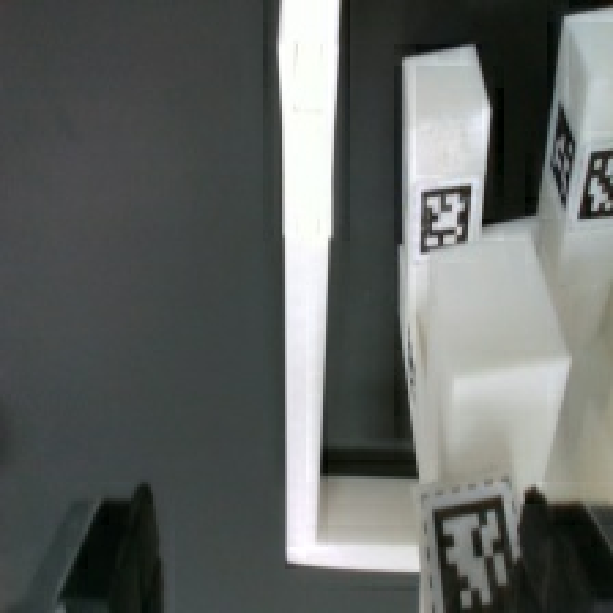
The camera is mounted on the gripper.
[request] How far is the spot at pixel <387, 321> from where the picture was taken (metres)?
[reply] 0.260 m or so.
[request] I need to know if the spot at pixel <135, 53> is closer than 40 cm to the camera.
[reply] Yes
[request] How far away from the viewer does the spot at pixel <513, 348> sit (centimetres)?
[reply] Depth: 12.0 cm.
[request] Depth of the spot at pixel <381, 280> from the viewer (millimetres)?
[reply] It's 247 mm away.
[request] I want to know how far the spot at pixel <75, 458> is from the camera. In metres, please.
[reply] Its depth is about 0.313 m.
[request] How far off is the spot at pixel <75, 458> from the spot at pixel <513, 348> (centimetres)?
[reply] Around 30.3 cm.
